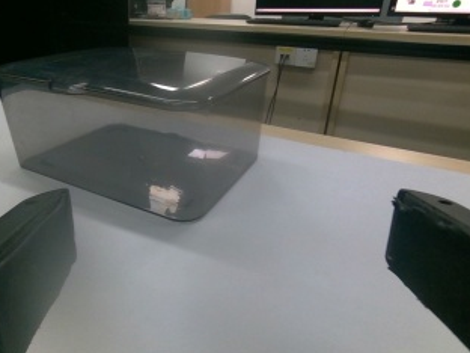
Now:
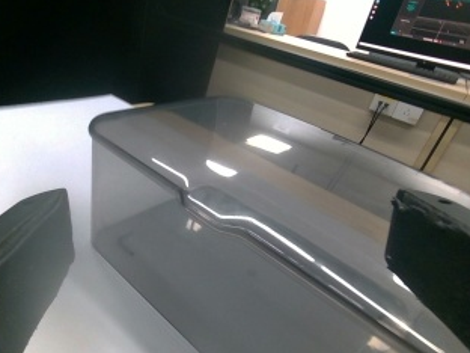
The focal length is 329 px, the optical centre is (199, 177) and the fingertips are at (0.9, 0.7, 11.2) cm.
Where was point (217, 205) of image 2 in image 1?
[68, 82]
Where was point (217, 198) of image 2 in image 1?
[69, 79]
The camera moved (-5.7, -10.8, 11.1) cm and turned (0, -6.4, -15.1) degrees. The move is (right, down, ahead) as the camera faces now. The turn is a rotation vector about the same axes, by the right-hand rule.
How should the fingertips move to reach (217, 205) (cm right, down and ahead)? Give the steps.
Match in image 1: (68, 82)
Lens distortion: small
Corrected for the turn = (68, 82) rotated by (0, 6.4, 15.1) degrees = (136, 60)
Disparity in y = 60 - 205 = -145 px
Pixels from centre = 60 - 177 = -117 px
Depth = (focal length * move down - pixels from centre * move ahead) / disparity = (329 * (-10.8) - (-117) * 11.1) / (-145) = (-3553.2 - (-1298.7)) / (-145) = -2254.5 / (-145) = 15.5 cm
Right of the camera = (x - centre x) * depth / focal length = (217 - 199) * 15.5 / 329 = 0.8 cm
Down from the camera = (y - centre y) * depth / focal length = (205 - 177) * 15.5 / 329 = 1.3 cm
Offset = (right, down, depth) - fingertips = (0.8, 1.3, 15.5) - (0.9, 0.7, 11.2) = (-0.1, 0.6, 4.3) cm
Would the fingertips close on that exact spot? no
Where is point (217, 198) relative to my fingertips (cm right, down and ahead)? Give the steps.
Match in image 1: (69, 79)
Lens distortion: small
Corrected for the turn = (69, 79) rotated by (0, 6.4, 15.1) degrees = (138, 57)
Disparity in y = 57 - 198 = -141 px
Pixels from centre = 57 - 177 = -120 px
Depth = (focal length * move down - pixels from centre * move ahead) / disparity = (329 * (-10.8) - (-120) * 11.1) / (-141) = (-3553.2 - (-1332)) / (-141) = -2221.2 / (-141) = 15.8 cm
Right of the camera = (x - centre x) * depth / focal length = (217 - 199) * 15.8 / 329 = 0.9 cm
Down from the camera = (y - centre y) * depth / focal length = (198 - 177) * 15.8 / 329 = 1.0 cm
Offset = (right, down, depth) - fingertips = (0.9, 1.0, 15.8) - (0.9, 0.7, 11.2) = (0.0, 0.3, 4.6) cm
Would the fingertips close on that exact spot? no
